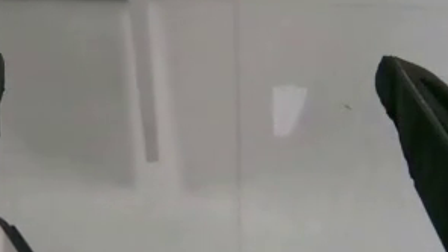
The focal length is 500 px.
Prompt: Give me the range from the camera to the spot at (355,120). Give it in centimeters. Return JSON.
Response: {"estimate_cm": 86.2}

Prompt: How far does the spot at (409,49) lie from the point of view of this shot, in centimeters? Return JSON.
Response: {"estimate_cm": 93.6}

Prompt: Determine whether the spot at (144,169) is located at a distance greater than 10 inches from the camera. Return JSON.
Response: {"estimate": true}

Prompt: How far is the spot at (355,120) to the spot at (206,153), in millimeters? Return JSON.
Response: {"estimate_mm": 257}

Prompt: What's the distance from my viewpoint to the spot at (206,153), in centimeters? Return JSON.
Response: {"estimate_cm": 80.9}

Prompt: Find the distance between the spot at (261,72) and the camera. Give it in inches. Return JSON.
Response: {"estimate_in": 35.1}

